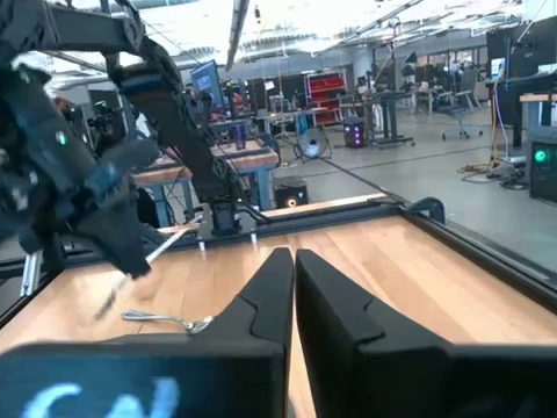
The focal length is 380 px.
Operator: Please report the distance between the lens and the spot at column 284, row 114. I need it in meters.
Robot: 4.671 meters
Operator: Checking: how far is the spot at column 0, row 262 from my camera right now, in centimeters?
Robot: 78.8 centimeters
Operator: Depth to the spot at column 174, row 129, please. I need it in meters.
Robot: 0.584 meters
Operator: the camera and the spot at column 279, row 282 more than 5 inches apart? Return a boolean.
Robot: false
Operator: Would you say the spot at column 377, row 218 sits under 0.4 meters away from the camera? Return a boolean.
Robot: false
